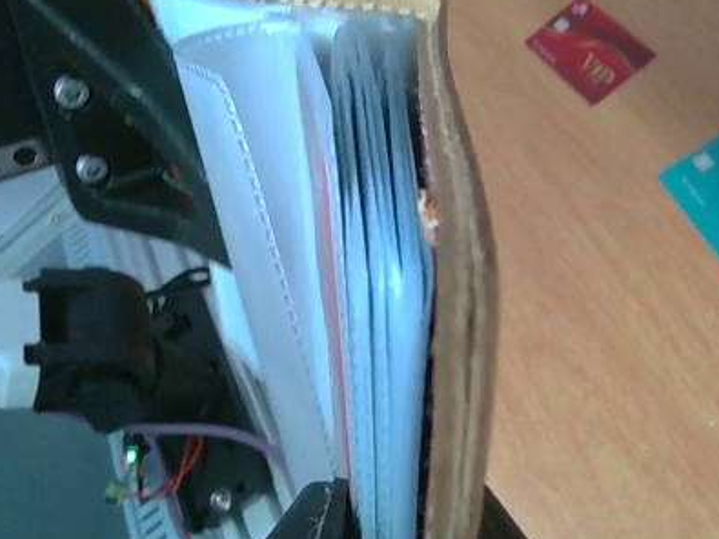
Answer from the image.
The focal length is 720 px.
Operator: i need the depth for the point at 95,295
Measure in centimetres.
Robot: 44.0
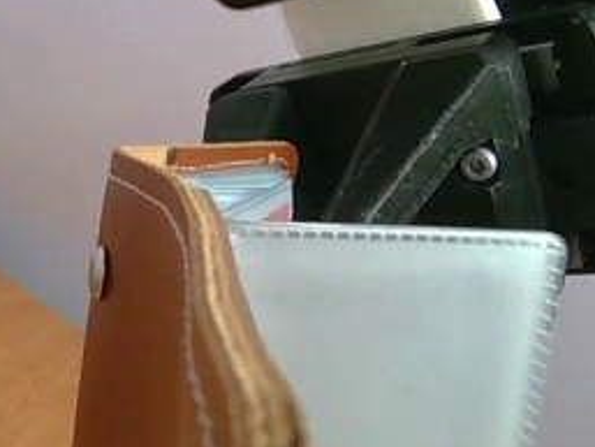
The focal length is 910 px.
Operator: i need the depth for the point at 498,397
Measure in centimetres.
Robot: 11.5
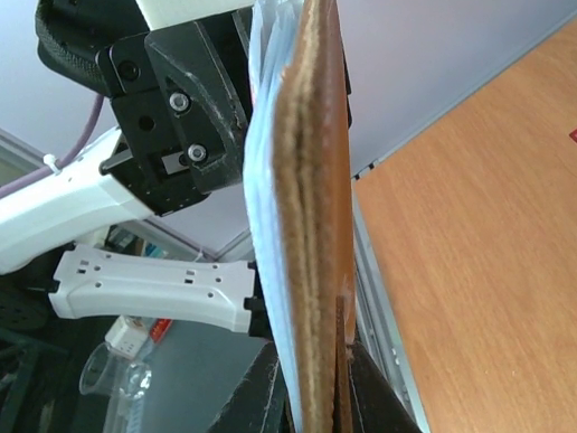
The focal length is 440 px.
Operator: i need the depth for the point at 379,181
Measure in centimetres.
Robot: 65.1
